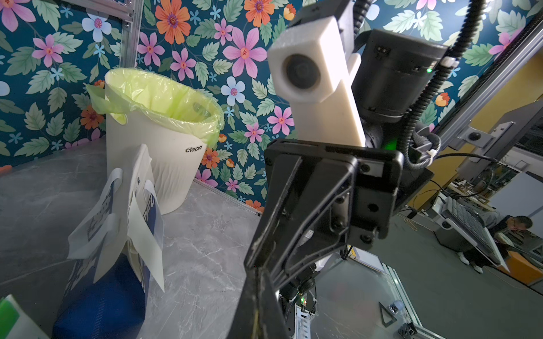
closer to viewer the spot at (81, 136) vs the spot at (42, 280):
The spot at (42, 280).
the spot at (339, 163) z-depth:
0.13 meters.
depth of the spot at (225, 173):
0.81 meters.
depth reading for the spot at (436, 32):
0.55 meters.
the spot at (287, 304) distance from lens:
0.07 meters.
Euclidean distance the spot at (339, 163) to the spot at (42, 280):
0.55 meters.
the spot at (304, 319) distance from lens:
0.06 meters.
